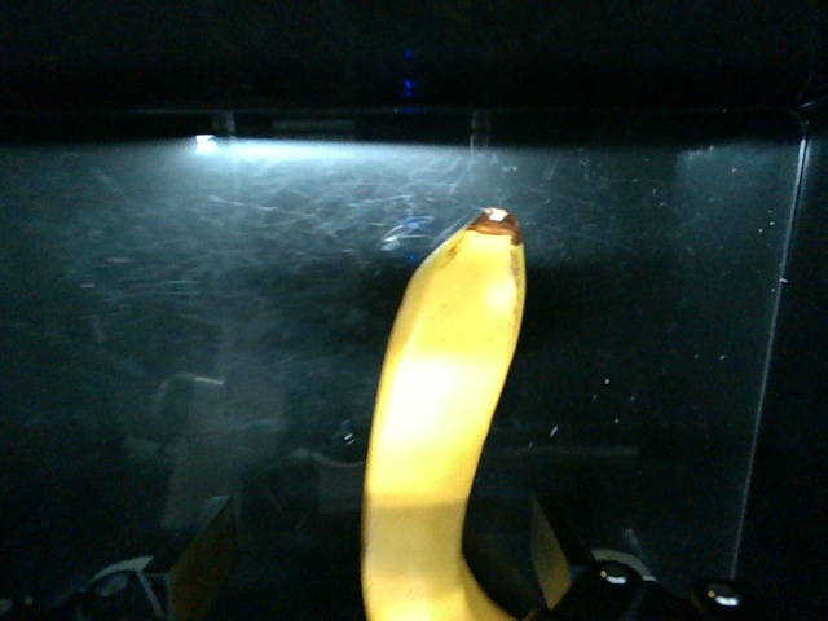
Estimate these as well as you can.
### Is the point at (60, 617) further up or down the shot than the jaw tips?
down

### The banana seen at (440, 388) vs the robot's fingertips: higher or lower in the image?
higher

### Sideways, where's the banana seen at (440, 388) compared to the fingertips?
right: 1.7 cm

